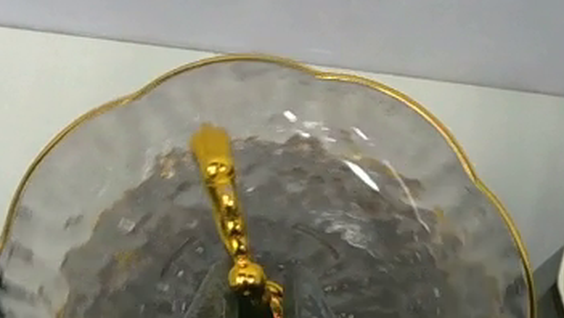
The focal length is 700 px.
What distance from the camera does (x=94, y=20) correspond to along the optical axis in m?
0.496

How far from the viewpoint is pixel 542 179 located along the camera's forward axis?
460 mm

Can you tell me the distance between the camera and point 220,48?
50.2 cm

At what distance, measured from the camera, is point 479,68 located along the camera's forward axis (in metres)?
0.470

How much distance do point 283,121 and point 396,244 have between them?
0.044m

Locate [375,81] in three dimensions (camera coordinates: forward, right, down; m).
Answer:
(0.489, 0.065, -0.054)

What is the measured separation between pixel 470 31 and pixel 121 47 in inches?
9.73

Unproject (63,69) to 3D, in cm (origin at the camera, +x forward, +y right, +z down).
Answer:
(50.8, -16.0, -6.5)

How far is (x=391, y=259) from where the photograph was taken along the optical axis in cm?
18.0

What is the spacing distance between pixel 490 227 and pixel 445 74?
1.051 feet

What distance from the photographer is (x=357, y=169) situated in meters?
0.184

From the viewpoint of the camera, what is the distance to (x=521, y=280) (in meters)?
0.177

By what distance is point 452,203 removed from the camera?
0.182 metres

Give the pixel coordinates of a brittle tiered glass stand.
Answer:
(388, 238)

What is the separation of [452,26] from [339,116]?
27.4 centimetres
